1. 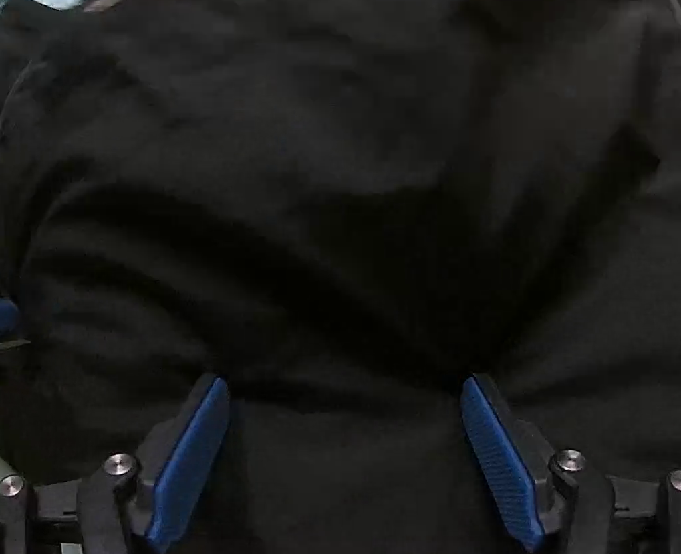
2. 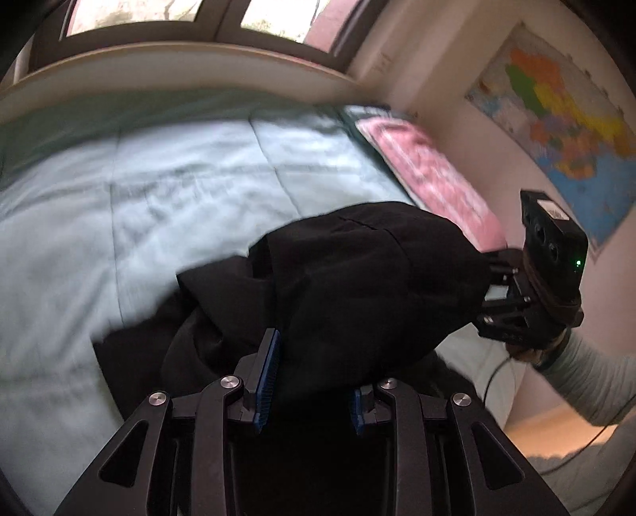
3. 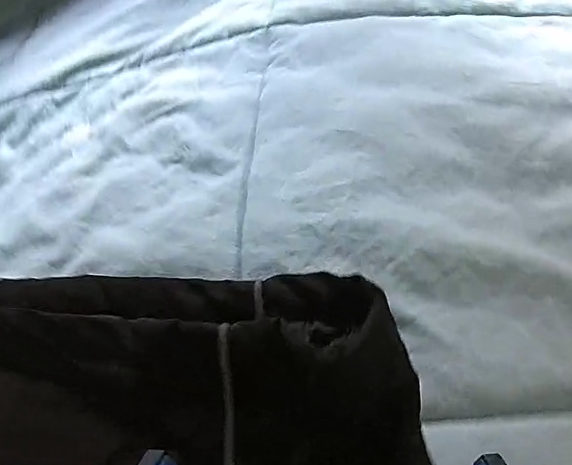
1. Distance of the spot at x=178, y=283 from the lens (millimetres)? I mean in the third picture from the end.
Roughly 126 millimeters.
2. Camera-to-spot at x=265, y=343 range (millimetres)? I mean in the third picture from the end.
Roughly 127 millimeters.
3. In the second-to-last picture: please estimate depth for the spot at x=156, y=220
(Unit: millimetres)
Roughly 321 millimeters.
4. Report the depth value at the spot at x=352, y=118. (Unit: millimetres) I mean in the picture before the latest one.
Roughly 773 millimeters.
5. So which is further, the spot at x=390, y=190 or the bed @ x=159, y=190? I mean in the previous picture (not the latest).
The spot at x=390, y=190.
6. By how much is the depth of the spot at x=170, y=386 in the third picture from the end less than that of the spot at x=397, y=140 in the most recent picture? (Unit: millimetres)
159 millimeters.
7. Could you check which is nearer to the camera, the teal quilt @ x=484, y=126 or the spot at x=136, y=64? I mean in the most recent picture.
The teal quilt @ x=484, y=126.
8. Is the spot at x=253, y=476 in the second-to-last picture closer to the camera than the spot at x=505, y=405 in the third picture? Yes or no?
Yes.
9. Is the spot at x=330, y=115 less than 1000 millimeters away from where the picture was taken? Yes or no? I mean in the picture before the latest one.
Yes.
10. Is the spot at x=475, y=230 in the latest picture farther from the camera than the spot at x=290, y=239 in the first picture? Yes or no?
Yes.
